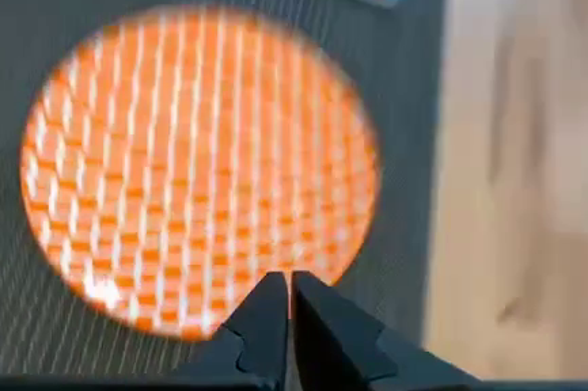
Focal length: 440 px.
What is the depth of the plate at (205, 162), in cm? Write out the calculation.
Real span ≈ 22.8 cm
Edges: (34, 234), (358, 96)
Span in pixels = sqrt((358 - 34)^2 + (234 - 96)^2) = 352 px
Depth = focal length * real span / span in pixels = 440 * 22.8 / 352 = 28.5 cm
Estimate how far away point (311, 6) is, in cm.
35.0
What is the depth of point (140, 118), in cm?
28.6
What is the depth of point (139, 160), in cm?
27.9
